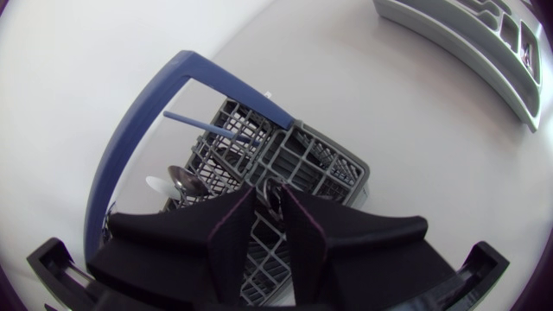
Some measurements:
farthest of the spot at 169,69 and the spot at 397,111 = the spot at 397,111
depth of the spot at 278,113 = 12.9 cm
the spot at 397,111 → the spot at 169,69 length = 24.6 cm
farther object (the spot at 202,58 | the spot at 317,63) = the spot at 317,63
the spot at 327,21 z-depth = 32.5 cm
